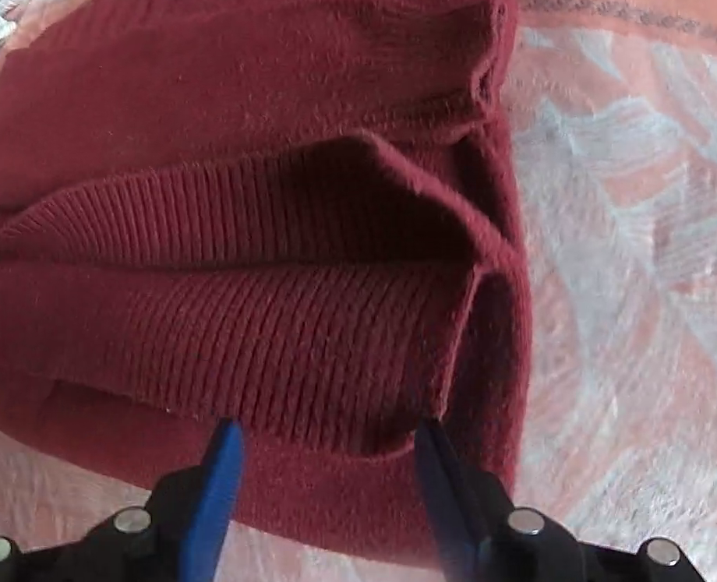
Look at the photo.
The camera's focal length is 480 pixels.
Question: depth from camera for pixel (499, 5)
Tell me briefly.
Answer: The camera is separated from pixel (499, 5) by 18.2 cm.

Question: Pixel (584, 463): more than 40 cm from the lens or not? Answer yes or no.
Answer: no

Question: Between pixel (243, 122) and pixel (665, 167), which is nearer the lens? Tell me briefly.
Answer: Of pixel (665, 167) and pixel (243, 122), the lower depth value goes to pixel (665, 167).

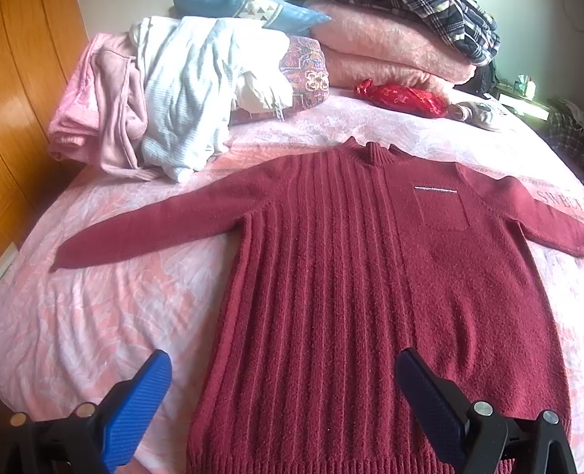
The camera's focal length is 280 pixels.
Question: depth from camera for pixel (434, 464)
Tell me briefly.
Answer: The camera is separated from pixel (434, 464) by 17.3 cm.

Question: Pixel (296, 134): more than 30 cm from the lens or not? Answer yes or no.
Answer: yes

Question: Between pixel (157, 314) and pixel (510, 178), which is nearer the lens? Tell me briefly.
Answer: Of pixel (510, 178) and pixel (157, 314), the lower depth value goes to pixel (157, 314).

